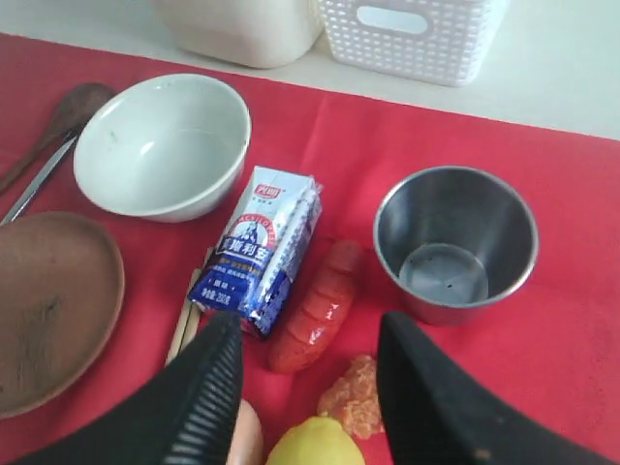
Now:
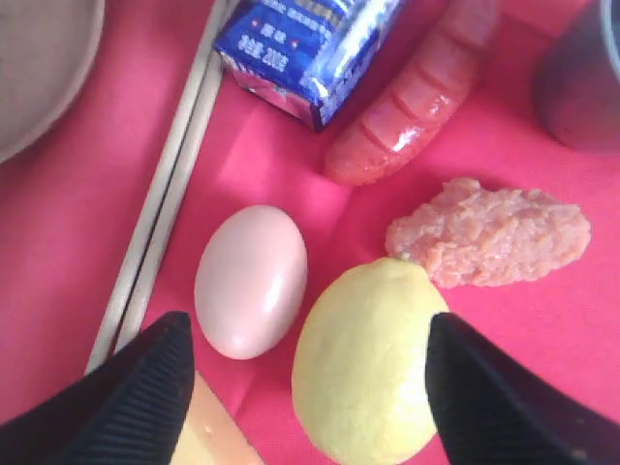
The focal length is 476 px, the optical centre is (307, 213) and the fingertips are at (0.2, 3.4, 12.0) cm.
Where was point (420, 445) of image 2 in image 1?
out of view
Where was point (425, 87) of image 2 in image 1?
[320, 300]
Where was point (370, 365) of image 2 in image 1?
out of view
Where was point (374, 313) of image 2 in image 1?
[299, 453]
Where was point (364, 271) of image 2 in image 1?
[296, 429]
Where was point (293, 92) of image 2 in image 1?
[235, 315]
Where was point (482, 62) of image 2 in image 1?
[354, 279]
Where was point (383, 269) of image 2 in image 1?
[306, 424]
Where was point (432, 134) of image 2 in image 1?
[335, 328]
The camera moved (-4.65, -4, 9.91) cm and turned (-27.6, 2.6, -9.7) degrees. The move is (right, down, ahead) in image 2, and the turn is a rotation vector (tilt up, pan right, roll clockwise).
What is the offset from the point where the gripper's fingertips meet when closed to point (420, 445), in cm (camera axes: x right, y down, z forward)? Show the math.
Match in image 1: out of view, so can't triangulate
Depth by eye ~ 15.2 cm
Right of the camera = (x - centre x) * depth / focal length = (420 - 307) * 15.2 / 476 = 3.6 cm
Down from the camera = (y - centre y) * depth / focal length = (445 - 213) * 15.2 / 476 = 7.4 cm
Offset = (right, down, depth) - fingertips = (3.6, 7.4, 15.2) - (0.2, 3.4, 12.0) = (3.4, 4.0, 3.2) cm
Is that point where the fingertips would close? no
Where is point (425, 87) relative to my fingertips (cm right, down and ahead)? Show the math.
Match in image 1: (320, 300)
Lens distortion: small
Without the rotation = (320, 300) rotated by (27.6, -2.6, 9.7) degrees = (303, 65)
Shift in x = 303 - 425 = -122 px
Pixels from centre = 303 - 307 = -4 px
Depth = (focal length * move right - pixels from centre * move ahead) / shift = (476 * (-4.65) - (-4) * 9.91) / (-122) = (-2213.4 - (-39.64)) / (-122) = -2173.76 / (-122) = 17.8 cm
Right of the camera = (x - centre x) * depth / focal length = (425 - 307) * 17.8 / 476 = 4.4 cm
Down from the camera = (y - centre y) * depth / focal length = (87 - 213) * 17.8 / 476 = -4.7 cm
Offset = (right, down, depth) - fingertips = (4.4, -4.7, 17.8) - (0.2, 3.4, 12.0) = (4.2, -8.1, 5.8) cm
Is that point where the fingertips would close? no
